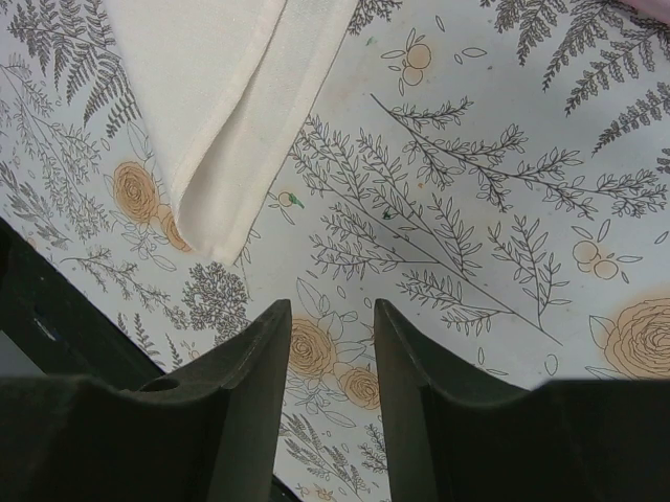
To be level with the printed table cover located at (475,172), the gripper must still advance 0.06 meters.
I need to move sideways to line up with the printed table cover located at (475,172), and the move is 0.06 meters right.
